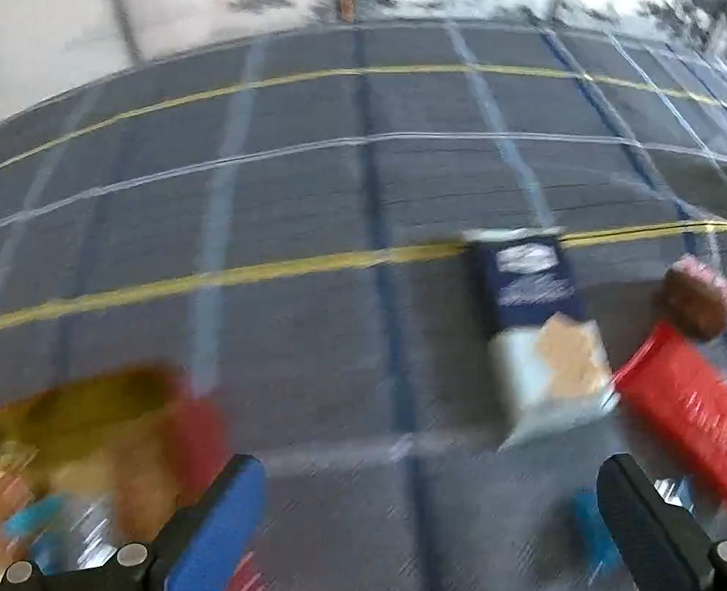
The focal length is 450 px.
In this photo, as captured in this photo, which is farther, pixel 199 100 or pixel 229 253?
pixel 199 100

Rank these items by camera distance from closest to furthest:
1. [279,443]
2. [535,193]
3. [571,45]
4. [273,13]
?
[279,443]
[535,193]
[571,45]
[273,13]

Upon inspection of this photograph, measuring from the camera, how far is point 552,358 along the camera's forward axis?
203mm

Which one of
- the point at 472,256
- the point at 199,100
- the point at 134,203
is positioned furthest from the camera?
the point at 199,100

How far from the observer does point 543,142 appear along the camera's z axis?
1.040 feet

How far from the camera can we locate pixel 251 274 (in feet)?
0.86

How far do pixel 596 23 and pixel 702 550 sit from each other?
1.24 meters

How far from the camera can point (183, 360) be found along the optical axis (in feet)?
0.77

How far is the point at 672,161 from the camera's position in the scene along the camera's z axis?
30.7 cm

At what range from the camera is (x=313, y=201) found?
29.1 cm

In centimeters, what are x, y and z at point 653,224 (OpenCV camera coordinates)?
(19.3, -5.3, 25.8)

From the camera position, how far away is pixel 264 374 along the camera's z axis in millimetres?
227

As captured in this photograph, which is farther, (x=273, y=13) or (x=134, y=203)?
(x=273, y=13)

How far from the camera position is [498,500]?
0.18 meters

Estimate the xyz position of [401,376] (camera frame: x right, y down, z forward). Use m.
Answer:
(0.019, 0.040, 0.221)

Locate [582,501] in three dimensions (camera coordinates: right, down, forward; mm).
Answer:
(100, 96, 177)

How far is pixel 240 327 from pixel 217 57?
1.132 ft

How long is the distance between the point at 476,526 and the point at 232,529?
0.432 feet

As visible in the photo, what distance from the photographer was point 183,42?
2.783 ft

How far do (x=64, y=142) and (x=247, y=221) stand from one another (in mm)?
279

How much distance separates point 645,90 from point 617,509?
1.513 ft

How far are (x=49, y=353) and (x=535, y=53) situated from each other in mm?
504

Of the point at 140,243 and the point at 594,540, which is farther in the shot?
the point at 140,243
